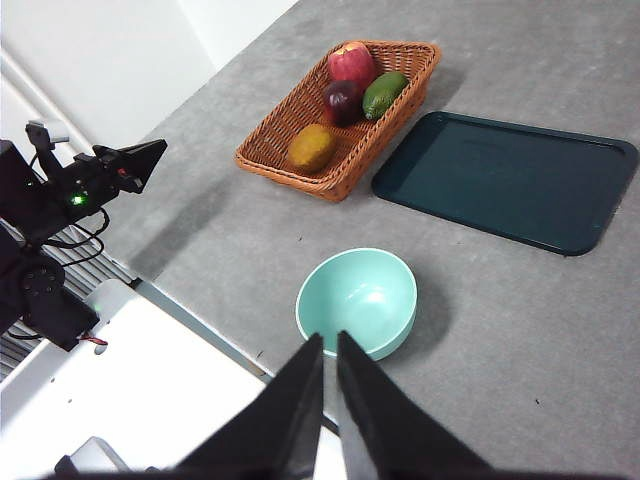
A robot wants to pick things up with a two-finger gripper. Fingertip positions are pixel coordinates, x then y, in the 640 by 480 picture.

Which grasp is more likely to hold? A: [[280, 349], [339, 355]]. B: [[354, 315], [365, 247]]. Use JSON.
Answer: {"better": "B", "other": "off_balance"}

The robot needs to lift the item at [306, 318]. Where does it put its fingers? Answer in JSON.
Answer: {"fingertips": [[364, 303], [441, 332]]}

